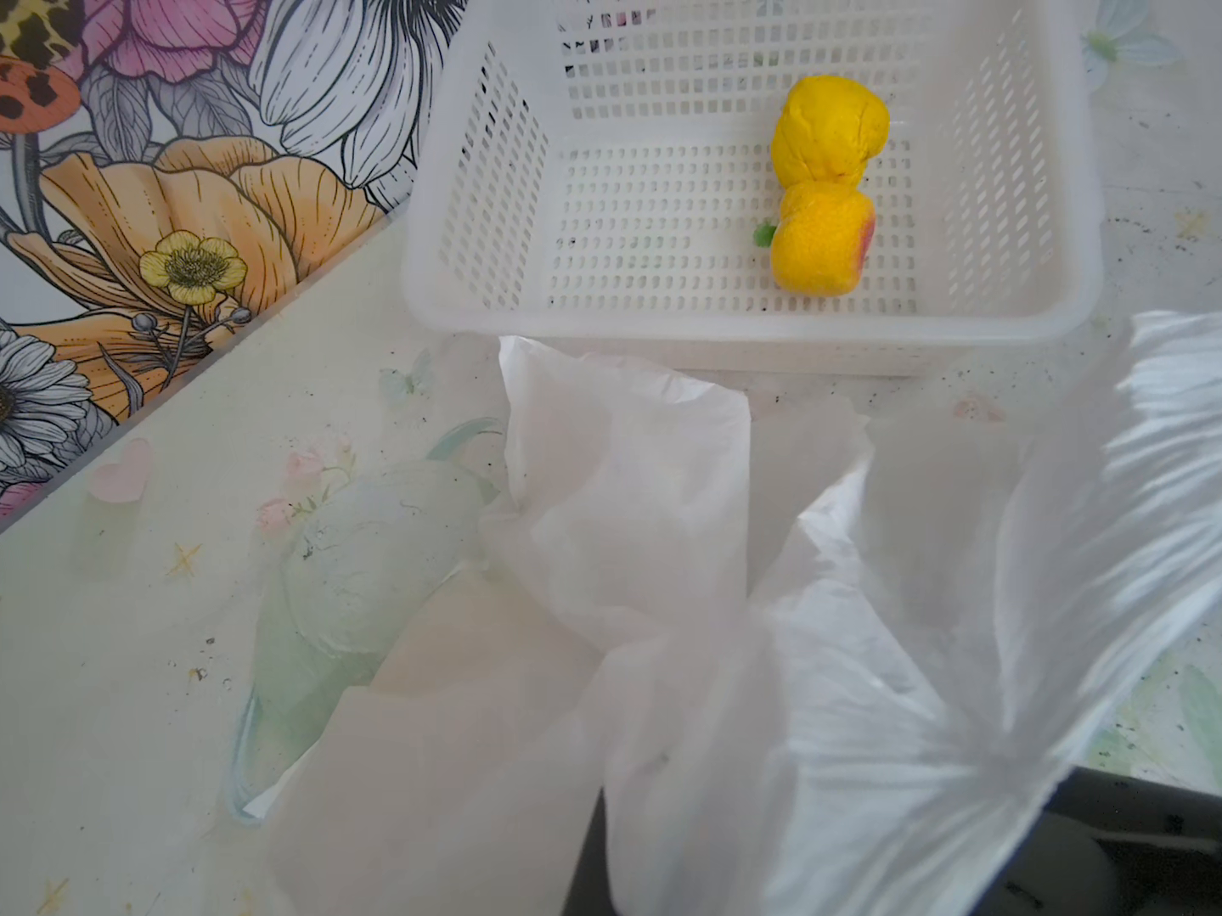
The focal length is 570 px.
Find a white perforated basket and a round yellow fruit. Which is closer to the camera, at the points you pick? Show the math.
White perforated basket: pixel (599, 188), depth ≈ 44.2 cm
Round yellow fruit: pixel (832, 132), depth ≈ 35.7 cm
Compare the depths: 35.7 < 44.2
Answer: round yellow fruit
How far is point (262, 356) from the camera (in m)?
0.450
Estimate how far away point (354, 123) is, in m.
0.435
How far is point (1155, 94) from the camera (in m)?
0.404
